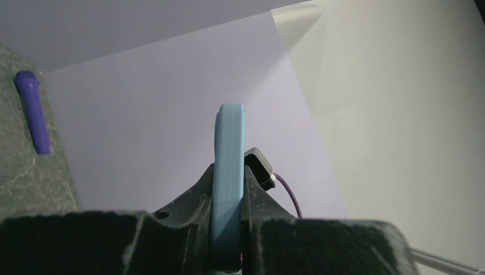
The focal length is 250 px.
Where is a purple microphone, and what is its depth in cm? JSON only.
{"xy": [26, 79], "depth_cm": 65.2}
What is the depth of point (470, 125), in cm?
120.0
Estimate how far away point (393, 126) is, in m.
1.12
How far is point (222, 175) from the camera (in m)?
0.10
